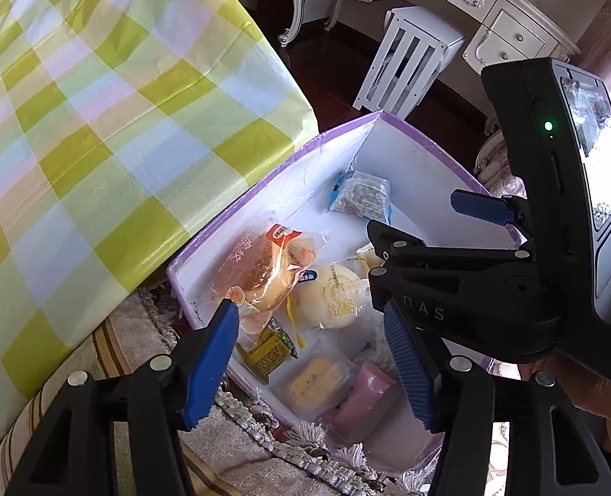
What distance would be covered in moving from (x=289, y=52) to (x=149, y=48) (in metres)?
1.363

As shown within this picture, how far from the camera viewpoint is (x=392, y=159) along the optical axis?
365 millimetres

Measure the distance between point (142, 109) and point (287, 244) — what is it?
17.7 centimetres

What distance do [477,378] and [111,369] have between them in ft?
0.555

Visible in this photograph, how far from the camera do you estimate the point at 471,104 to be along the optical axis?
138.0cm

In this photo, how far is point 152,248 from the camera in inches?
6.86

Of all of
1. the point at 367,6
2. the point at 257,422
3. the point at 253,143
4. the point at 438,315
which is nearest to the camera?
the point at 438,315

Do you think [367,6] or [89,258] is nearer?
[89,258]

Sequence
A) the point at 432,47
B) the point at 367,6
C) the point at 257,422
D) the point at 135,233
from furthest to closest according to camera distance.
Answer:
the point at 367,6
the point at 432,47
the point at 135,233
the point at 257,422

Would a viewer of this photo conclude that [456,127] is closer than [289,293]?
No

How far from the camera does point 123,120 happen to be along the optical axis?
204mm

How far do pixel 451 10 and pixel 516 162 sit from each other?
1.407 m

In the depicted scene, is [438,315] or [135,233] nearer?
[438,315]

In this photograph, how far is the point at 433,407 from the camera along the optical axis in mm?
66

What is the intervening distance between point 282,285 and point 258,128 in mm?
139

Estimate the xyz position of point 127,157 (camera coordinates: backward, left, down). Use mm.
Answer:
(-192, 135, -67)

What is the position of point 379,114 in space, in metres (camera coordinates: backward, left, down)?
(-0.320, -0.087, -0.156)

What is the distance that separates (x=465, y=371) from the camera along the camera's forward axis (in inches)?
2.77

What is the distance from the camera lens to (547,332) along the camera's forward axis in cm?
7.2

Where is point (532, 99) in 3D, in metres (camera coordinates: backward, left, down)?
(-0.060, -0.066, -0.042)

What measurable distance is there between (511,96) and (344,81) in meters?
1.454

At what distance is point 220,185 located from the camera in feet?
0.665

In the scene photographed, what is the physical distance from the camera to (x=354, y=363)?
0.293 metres
